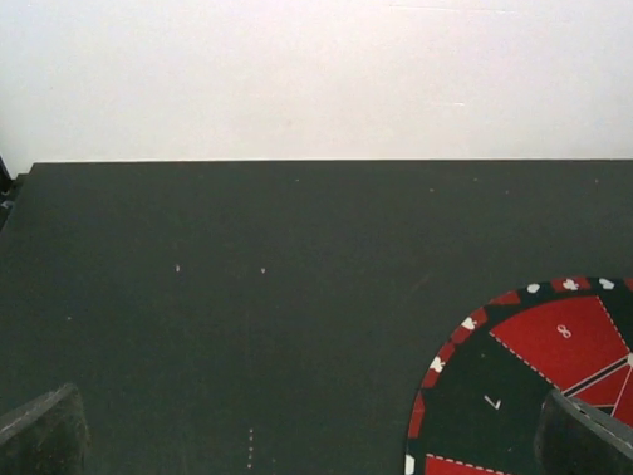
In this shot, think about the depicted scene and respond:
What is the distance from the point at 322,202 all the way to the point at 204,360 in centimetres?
23.6

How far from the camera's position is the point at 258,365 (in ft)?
1.366

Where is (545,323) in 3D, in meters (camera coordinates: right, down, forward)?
(0.219, 0.083, 0.469)

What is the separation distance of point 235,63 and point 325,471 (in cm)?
41.3

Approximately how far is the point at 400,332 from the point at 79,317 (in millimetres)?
292

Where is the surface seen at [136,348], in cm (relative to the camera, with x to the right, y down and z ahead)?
(-15.6, 9.6, 42.0)

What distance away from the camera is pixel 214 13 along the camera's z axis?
49.8cm

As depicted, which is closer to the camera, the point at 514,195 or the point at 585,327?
the point at 585,327

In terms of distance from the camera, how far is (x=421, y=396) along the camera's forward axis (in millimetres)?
405

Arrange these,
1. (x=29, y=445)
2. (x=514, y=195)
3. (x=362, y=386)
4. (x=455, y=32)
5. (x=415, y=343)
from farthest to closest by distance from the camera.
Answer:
1. (x=514, y=195)
2. (x=455, y=32)
3. (x=415, y=343)
4. (x=362, y=386)
5. (x=29, y=445)

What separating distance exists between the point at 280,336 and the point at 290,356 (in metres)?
0.023

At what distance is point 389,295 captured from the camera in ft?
1.578

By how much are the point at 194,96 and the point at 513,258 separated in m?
0.394

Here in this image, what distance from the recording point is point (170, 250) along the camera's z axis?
19.82 inches

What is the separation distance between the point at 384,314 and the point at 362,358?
0.178 ft

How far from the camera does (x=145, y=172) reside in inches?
23.18

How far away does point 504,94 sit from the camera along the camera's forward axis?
59.8cm

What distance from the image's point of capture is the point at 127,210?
0.542 m

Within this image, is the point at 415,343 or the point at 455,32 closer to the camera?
the point at 415,343

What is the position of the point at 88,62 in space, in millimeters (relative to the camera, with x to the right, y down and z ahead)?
(-240, -184, 516)

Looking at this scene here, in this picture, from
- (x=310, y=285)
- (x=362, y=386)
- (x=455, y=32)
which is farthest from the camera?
(x=455, y=32)

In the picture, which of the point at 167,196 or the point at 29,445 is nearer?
the point at 29,445

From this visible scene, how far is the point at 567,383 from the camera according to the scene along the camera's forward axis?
1.389 ft
